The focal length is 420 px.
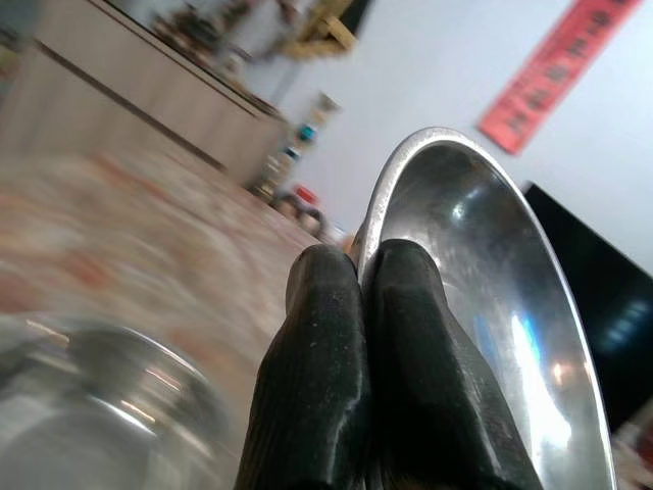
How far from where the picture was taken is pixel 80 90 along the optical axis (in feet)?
3.394

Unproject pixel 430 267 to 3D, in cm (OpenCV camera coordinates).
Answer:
(2.2, 0.5, 8.9)

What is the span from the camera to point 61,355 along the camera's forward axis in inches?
9.10

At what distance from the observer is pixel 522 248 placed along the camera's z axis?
8.62 inches

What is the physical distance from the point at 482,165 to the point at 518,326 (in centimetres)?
9.4

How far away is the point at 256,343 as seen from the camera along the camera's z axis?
0.449 m

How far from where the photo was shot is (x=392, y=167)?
112 millimetres

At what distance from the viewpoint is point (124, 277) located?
0.406 m

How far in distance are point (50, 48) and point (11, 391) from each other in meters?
1.108

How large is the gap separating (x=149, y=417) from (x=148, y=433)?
0.033 ft

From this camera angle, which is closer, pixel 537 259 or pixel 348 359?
pixel 348 359

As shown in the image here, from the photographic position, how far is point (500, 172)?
0.622 feet

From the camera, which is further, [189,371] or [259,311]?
[259,311]

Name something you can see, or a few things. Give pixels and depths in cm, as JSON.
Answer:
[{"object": "small steel bowl", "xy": [113, 409], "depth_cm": 25.6}]

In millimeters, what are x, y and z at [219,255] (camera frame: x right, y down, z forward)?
(-157, 18, 589)

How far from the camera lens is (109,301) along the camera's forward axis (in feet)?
1.185

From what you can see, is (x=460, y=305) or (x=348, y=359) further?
(x=460, y=305)

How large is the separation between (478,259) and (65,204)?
1.456 ft
